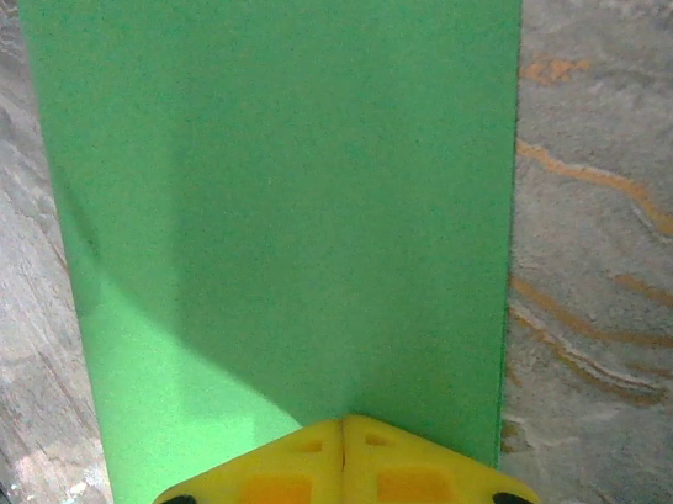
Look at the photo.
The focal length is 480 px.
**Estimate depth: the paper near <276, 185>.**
3.5 inches

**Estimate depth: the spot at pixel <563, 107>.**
2.3 inches

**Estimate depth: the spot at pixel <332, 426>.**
3.3 inches

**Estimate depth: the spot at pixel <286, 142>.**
3.4 inches

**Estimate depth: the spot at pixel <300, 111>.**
3.3 inches

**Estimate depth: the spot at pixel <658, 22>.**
2.0 inches

